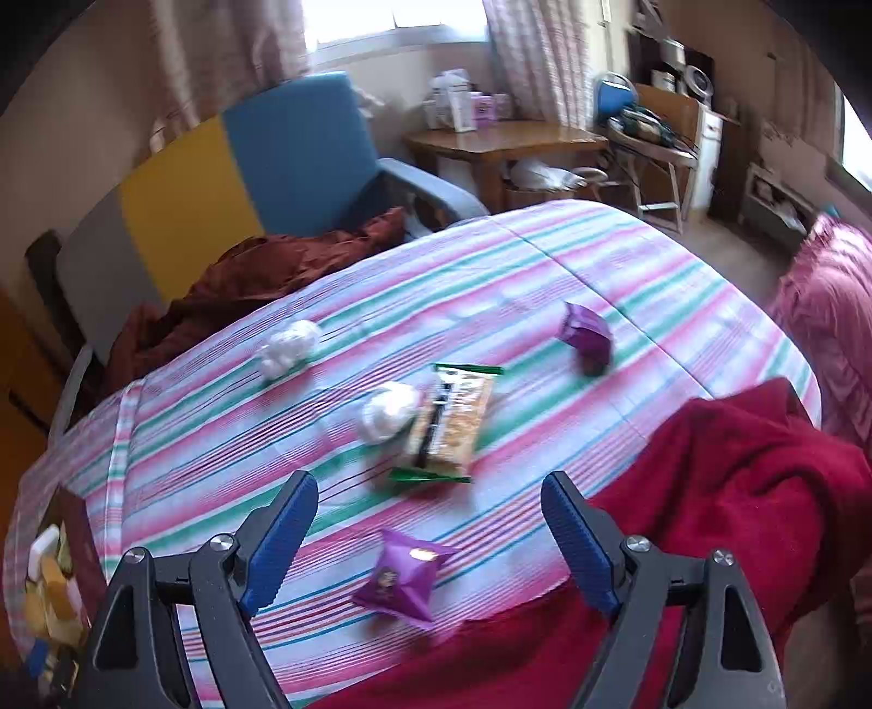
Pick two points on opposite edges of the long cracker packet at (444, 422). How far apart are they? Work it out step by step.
Actual span ≈ 5.0 cm
Edges: (417, 414), (478, 432)
Span in pixels = √((478 − 417)² + (432 − 414)²) = 64 px
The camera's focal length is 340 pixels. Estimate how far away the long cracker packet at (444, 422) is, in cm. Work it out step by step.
Depth = focal length × actual span ÷ span in pixels = 340 × 5.0 ÷ 64 = 26.6 cm
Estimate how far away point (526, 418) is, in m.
0.268
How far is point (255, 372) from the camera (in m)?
0.363
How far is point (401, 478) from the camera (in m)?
0.244
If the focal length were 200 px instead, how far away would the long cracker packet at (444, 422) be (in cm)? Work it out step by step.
Depth = focal length × actual span ÷ span in pixels = 200 × 5.0 ÷ 64 = 15.6 cm
